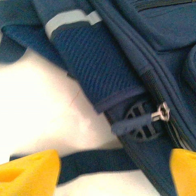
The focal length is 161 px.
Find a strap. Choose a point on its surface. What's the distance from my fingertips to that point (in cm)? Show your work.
Where the fingertips would meet: at (115, 157), depth ~ 9.4 cm
Strap: at (92, 163), depth ~ 16.0 cm
Ahead = object depth - fingertip depth = 16.0 - 9.4 = 6.6 cm
Right of the fingertips ~ -2.2 cm
Down from the fingertips ~ 3.1 cm
Total distance = sqrt(ahead**2 + right**2 + down**2) = sqrt(6.6**2 + (-2.2)**2 + 3.1**2) = 7.6 cm
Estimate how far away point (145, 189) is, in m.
0.17
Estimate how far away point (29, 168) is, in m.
0.07
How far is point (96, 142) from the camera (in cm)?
16.7
